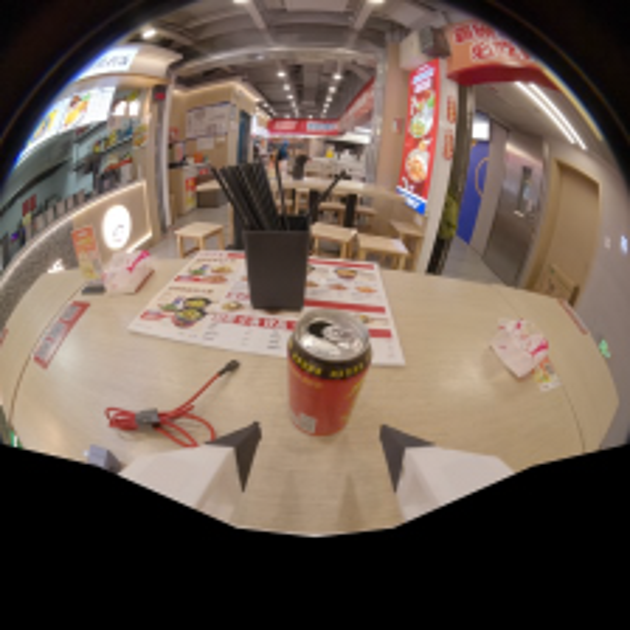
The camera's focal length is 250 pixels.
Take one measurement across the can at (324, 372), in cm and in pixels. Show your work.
Physical span ≈ 5.6 cm
Endpoints: (288, 372), (367, 372)
Span in pixels = 367 - 288 = 79 px
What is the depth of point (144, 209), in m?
2.087
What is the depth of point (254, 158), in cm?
543.3
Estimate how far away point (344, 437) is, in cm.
22.3
